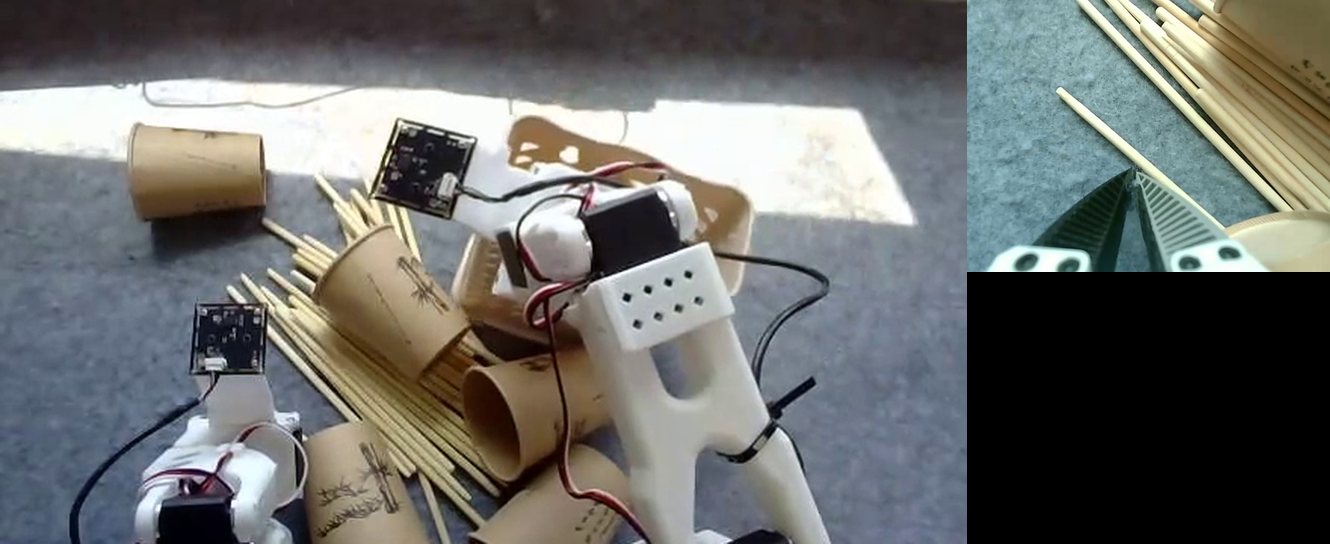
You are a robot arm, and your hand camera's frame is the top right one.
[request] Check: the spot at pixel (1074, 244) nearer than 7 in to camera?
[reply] yes
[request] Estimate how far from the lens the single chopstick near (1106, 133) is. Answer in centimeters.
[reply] 13.6
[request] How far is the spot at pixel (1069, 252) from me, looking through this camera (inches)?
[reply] 2.8
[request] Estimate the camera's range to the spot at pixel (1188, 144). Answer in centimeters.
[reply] 13.6
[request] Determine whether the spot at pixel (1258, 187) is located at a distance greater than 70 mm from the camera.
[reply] yes
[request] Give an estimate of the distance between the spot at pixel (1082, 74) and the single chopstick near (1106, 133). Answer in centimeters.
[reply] 3.7
